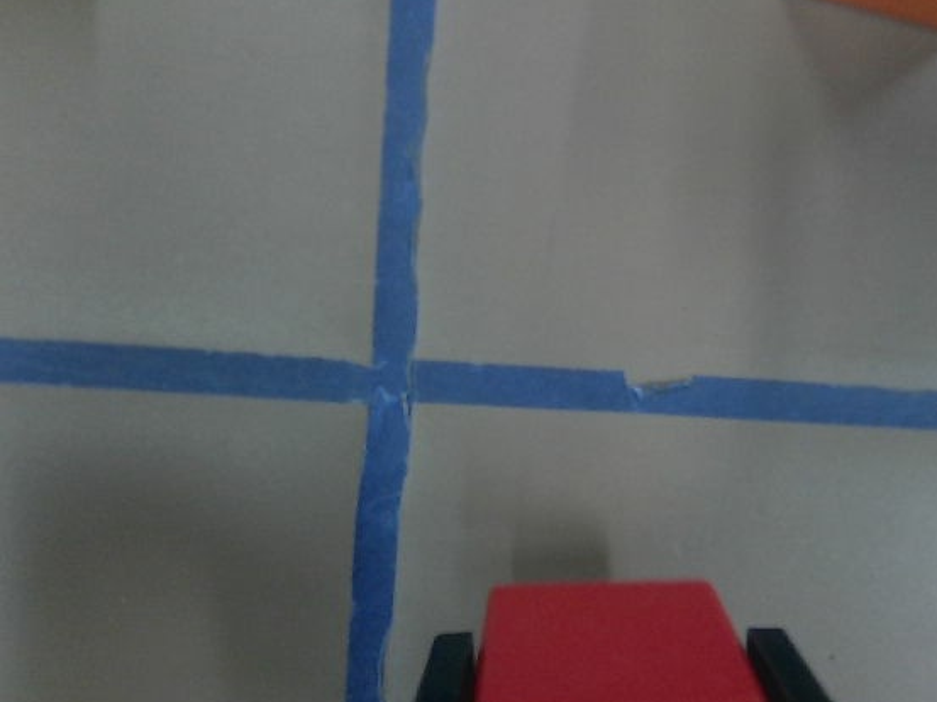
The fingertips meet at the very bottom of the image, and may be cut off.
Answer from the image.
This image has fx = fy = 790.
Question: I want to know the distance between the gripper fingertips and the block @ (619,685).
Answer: 1 inch

